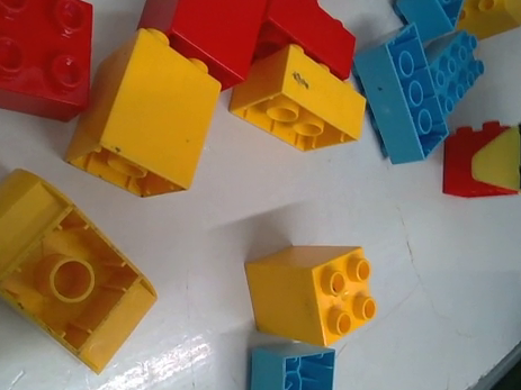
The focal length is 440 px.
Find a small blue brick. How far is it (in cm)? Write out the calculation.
Location: (293, 387)
Opposite edges: (249, 386), (332, 389)
Size in the image = sqrt((332 - 249)**2 + (389 - 386)**2) = 83 px
Physical size ~ 3.7 cm
Depth = focal length * physical size / size in the image = 440 * 3.7 / 83 = 19.6 cm
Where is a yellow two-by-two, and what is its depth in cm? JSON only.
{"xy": [310, 293], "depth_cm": 16.6}
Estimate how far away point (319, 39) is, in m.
0.172
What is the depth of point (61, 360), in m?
0.148
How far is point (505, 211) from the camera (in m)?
0.347
